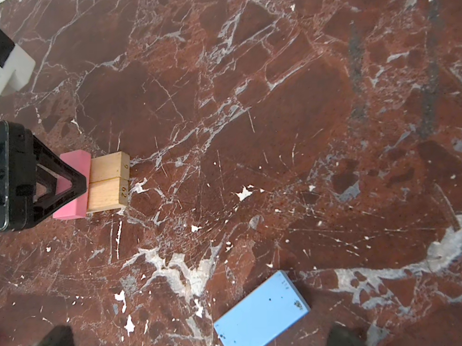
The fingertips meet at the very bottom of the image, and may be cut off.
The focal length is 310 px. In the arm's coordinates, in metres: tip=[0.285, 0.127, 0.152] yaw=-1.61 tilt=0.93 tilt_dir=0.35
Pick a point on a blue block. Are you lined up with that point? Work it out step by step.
Blue block: pixel (273, 307)
Spot straight below the gripper: (284, 315)
Offset right in the image ≈ -0.006 m
Offset up in the image ≈ 0.004 m
Image right, in the arm's axes = (cos(yaw), sin(yaw)) = (cos(-1.61), sin(-1.61)) = (-0.039, -0.999)
Image up, in the arm's axes = (-sin(yaw), cos(yaw)) = (0.999, -0.039)
Move = offset right * image right + offset up * image up = -0.006 * (-0.039, -0.999) + 0.004 * (0.999, -0.039) = (0.004, 0.006) m
New position = tip + move = (0.285, 0.127) + (0.004, 0.006) = (0.289, 0.133) m
Length of the move = sqrt(0.004^2 + 0.006^2) = 0.007 m
Lined up (within 0.02 m)? 0.007 < 0.02, so yes
